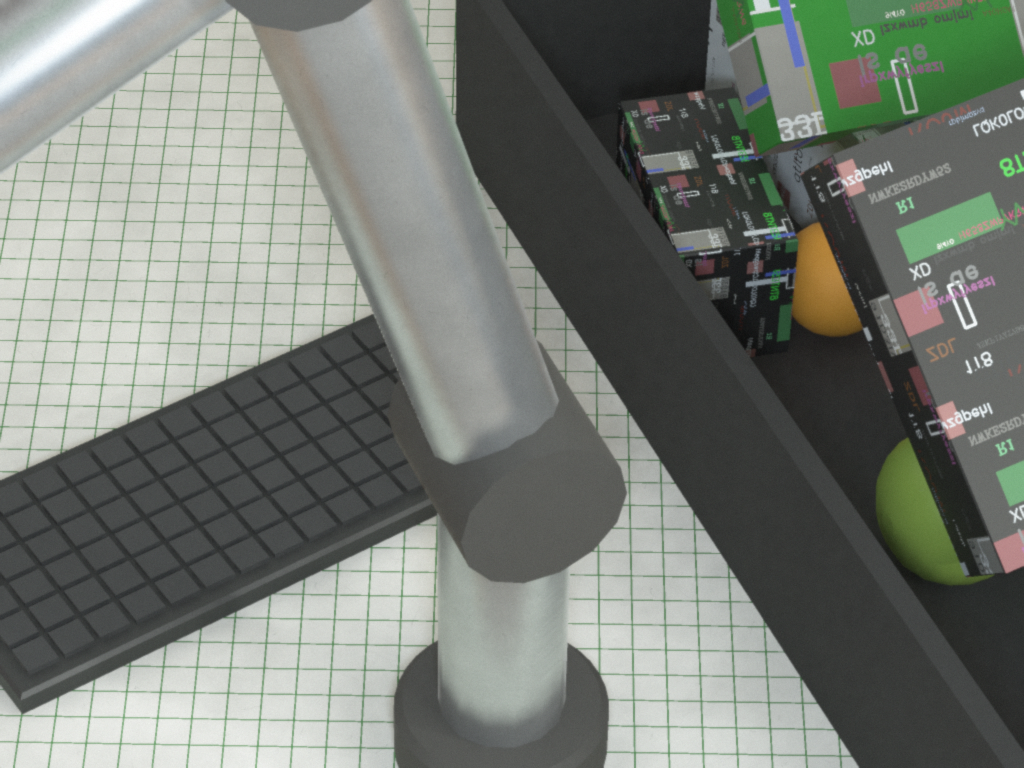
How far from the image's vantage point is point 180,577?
1.600 meters

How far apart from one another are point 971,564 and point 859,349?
0.716 ft

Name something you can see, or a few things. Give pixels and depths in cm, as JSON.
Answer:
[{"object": "keyboard", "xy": [199, 512], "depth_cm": 163.1}]

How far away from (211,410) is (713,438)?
0.843ft

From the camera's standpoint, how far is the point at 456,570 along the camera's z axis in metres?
1.437

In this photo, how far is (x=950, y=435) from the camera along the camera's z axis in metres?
1.510

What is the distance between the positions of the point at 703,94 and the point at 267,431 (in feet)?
0.972

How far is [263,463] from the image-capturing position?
1.659 metres

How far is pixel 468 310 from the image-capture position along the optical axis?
1.308 m

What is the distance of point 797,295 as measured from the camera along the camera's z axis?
1.717 meters

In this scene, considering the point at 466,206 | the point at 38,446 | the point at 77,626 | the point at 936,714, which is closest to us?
the point at 466,206

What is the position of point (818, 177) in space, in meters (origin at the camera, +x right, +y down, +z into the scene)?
(0.140, -0.094, 1.543)

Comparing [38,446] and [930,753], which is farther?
[38,446]

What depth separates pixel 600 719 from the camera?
151.9 centimetres

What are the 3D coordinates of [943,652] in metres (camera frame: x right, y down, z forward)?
(0.183, 0.114, 1.436)

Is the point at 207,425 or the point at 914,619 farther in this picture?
the point at 207,425

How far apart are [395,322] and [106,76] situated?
0.651 feet

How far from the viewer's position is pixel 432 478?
4.582ft
